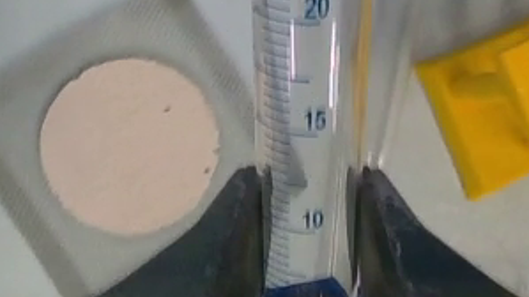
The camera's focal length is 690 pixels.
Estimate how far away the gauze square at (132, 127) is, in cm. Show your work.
Physical size ≈ 12.5 cm
Opposite edges: (6, 207), (230, 65)
Apparent size = √((230 - 6)² + (207 - 65)²) = 265 px
Distance = focal length · physical size / apparent size = 690 · 12.5 / 265 = 32.5 cm
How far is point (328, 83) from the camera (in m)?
0.119
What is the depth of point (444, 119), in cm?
36.2
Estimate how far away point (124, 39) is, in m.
0.337
